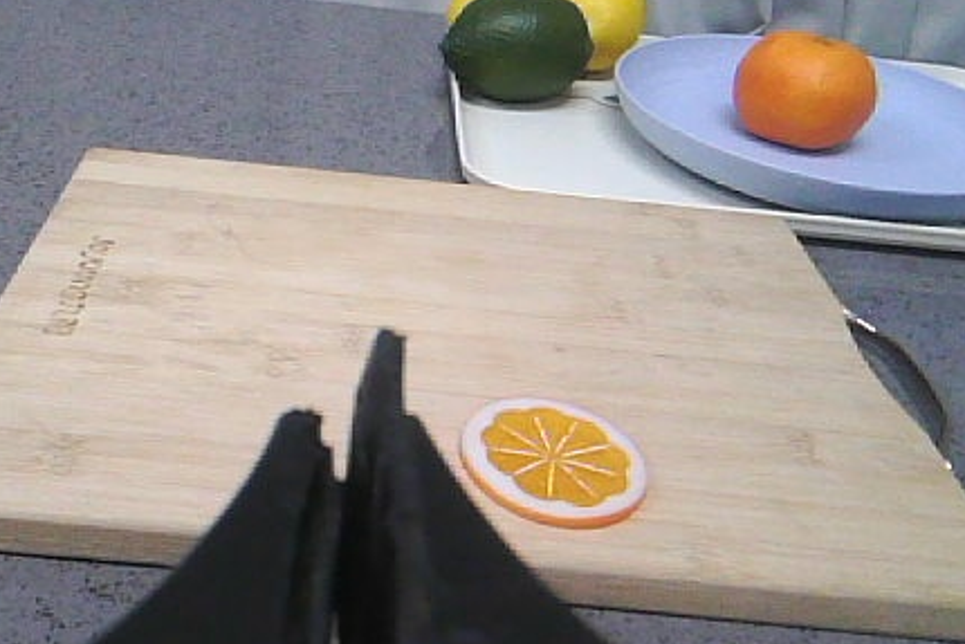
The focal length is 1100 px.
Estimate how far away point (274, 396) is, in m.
0.366
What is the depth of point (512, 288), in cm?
44.1
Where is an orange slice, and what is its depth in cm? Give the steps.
Position in the image: (546, 458)
Endpoints: (460, 439), (645, 485)
Span in pixels = √((645 − 460)² + (485 − 439)²) = 191 px
Actual span ≈ 5.8 cm
Distance = focal length × actual span / span in pixels = 1100 × 5.8 / 191 = 33.4 cm
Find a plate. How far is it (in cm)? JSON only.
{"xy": [939, 155], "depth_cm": 64.1}
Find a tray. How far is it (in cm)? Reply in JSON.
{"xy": [566, 146], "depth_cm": 61.4}
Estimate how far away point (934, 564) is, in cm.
32.9
